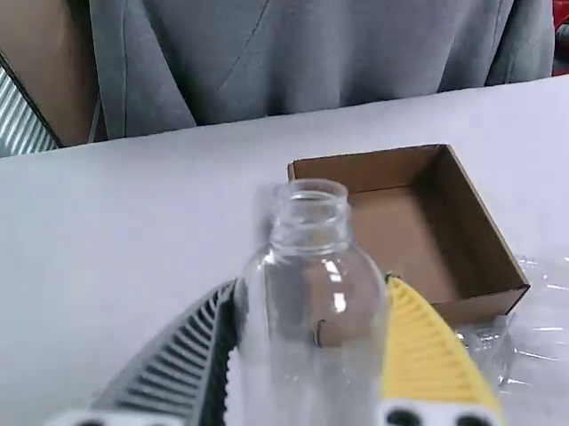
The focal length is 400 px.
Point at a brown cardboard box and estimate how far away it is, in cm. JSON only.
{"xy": [421, 221], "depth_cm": 37.0}
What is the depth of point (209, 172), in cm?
42.5
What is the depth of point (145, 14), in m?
0.379
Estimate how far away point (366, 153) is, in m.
0.356
